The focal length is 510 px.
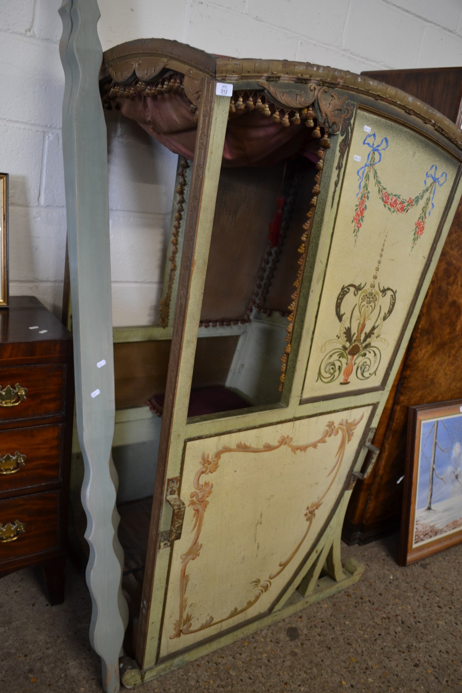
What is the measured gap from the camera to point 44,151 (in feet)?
5.40

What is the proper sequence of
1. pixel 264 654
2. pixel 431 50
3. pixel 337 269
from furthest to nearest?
pixel 431 50 → pixel 264 654 → pixel 337 269

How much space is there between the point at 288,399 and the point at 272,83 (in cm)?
83

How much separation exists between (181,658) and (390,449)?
1188 millimetres

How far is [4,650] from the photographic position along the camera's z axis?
5.21 feet

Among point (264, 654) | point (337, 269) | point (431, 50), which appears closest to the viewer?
point (337, 269)

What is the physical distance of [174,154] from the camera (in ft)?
6.14

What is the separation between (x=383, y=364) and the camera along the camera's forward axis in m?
1.73

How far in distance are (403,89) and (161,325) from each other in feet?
4.36

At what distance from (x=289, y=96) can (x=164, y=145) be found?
0.66 metres

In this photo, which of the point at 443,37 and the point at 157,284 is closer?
the point at 157,284

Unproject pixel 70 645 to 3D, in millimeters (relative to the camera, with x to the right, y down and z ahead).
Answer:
(-520, 965, 1637)

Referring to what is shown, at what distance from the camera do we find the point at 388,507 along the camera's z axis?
2.40 metres

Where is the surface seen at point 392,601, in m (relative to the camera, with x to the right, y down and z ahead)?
(0.66, 1.04, 2.06)

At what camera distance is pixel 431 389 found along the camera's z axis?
7.27 ft

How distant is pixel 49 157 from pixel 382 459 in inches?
69.9

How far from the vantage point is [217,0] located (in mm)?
1799

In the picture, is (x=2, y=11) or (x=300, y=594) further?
(x=300, y=594)

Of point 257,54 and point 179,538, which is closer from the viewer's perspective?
point 179,538

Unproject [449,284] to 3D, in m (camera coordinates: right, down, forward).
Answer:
(0.86, -0.24, 1.99)

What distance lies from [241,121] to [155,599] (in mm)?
1301

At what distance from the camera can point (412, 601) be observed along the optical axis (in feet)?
6.81

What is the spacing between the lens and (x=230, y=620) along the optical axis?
1.70 m
